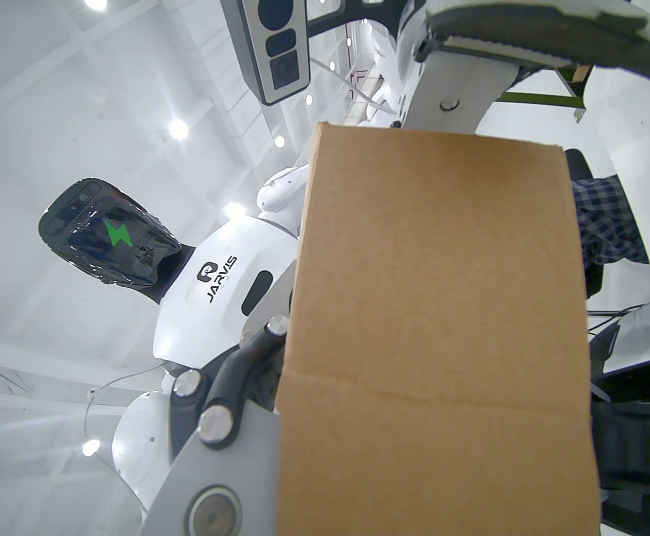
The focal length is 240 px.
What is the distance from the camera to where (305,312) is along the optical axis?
0.197 feet

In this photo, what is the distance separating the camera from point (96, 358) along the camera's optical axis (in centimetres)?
350.8

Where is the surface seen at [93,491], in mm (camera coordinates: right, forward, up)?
(-2975, 2728, -3133)

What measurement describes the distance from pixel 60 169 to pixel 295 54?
450.3 cm

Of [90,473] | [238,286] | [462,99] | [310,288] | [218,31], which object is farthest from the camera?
[218,31]

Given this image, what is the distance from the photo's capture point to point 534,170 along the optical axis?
65mm

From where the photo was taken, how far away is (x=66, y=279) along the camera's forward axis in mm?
3147

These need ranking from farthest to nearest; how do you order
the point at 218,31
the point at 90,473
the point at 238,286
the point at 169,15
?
the point at 218,31, the point at 169,15, the point at 90,473, the point at 238,286

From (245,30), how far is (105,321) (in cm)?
488.1

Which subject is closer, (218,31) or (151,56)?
(151,56)

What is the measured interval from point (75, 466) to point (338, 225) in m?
4.924

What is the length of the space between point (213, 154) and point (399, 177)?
4.949 meters

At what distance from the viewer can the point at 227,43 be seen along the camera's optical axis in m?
3.853

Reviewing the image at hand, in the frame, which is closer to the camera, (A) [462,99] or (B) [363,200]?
(B) [363,200]

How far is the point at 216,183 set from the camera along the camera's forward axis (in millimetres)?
4394

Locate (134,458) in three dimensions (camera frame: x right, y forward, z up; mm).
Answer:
(-240, 289, -266)

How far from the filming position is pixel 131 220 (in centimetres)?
43.1

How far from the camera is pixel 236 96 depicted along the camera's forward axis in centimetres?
412.4

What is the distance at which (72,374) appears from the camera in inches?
127.41

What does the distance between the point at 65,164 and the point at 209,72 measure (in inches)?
98.27

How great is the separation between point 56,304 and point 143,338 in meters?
1.308

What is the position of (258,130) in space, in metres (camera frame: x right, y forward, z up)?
(-1.149, 4.617, 2.425)

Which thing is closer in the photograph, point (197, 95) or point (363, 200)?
point (363, 200)
